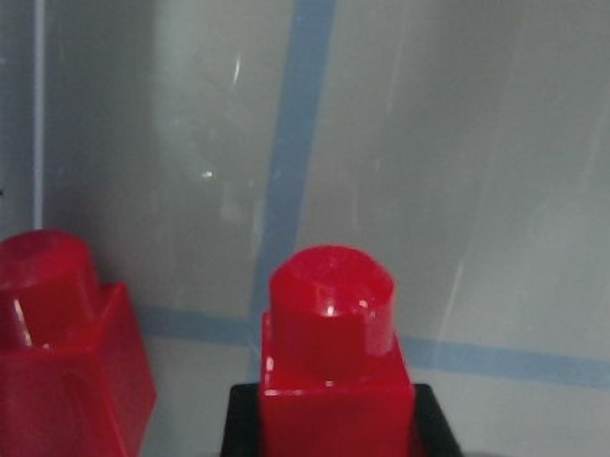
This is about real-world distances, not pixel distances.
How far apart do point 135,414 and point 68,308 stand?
0.036 meters

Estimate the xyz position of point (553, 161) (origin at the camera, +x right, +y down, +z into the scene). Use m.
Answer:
(0.064, -0.018, 0.174)

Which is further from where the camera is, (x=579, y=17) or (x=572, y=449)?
(x=572, y=449)

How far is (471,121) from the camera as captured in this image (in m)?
0.169

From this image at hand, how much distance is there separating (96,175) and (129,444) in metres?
0.067

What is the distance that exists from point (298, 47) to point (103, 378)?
0.090 m

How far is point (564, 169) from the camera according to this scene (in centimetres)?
17.6

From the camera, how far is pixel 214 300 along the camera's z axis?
18.6 cm

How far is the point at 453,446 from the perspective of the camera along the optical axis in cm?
13.1

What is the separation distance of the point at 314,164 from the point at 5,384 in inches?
3.53

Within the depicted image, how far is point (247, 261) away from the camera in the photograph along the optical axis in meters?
0.182

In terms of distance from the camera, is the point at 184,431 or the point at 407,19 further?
the point at 184,431

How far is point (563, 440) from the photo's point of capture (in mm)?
213

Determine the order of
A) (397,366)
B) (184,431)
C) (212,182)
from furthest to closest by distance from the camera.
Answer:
(184,431), (212,182), (397,366)

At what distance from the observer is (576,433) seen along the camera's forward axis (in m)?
0.212

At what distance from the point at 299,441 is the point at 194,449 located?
7.1 cm

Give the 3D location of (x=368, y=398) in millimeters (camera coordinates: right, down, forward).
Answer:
(13, 36, 145)

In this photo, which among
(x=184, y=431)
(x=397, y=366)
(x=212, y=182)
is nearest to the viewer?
(x=397, y=366)

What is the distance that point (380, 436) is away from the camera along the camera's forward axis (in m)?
0.148

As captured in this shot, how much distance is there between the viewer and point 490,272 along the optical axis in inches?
7.37

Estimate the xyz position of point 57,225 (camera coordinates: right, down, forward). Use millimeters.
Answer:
(-65, -1, 174)

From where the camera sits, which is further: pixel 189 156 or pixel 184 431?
pixel 184 431
